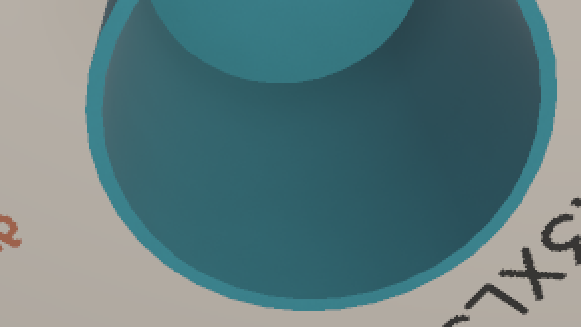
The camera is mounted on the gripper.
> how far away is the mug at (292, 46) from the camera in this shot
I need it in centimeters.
Somewhere near 29.3 cm.
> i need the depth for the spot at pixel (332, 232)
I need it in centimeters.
It's roughly 22.6 cm from the lens.
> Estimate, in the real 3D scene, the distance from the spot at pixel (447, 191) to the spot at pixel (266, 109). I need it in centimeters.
Best guess: 7.8 cm.
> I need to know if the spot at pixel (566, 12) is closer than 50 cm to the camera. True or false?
true
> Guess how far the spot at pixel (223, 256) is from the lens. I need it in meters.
The depth is 0.209 m.
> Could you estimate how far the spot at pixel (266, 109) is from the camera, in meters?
The spot at pixel (266, 109) sits about 0.281 m away.
